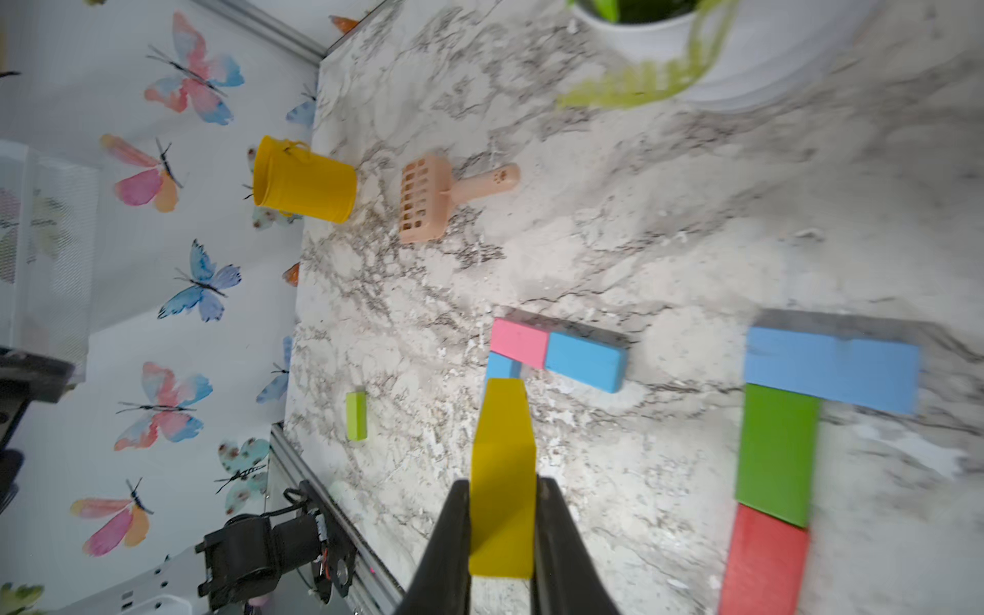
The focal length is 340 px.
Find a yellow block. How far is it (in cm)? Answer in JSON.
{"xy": [504, 451], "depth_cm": 8.3}
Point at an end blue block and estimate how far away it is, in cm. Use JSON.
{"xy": [582, 360], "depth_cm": 25.0}
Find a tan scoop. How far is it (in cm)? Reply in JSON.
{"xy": [432, 193], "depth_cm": 36.9}
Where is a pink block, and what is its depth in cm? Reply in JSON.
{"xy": [520, 342], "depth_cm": 28.8}
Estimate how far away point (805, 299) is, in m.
0.182
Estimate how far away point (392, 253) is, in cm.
45.8
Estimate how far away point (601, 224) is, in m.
0.262
